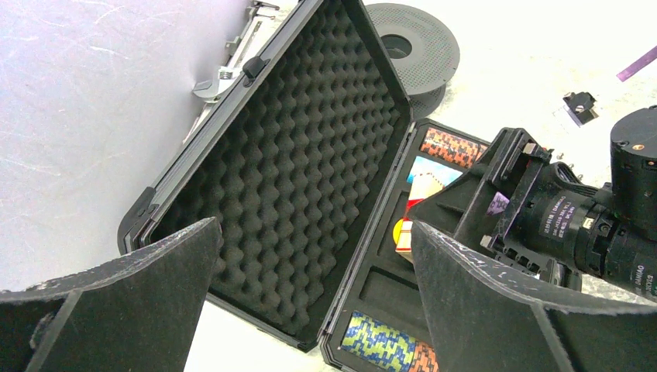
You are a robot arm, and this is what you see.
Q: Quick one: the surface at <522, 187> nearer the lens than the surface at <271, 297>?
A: yes
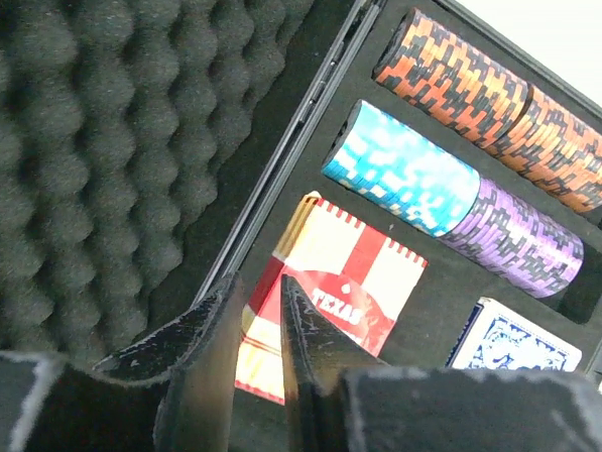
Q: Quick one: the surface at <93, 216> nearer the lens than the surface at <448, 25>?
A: yes
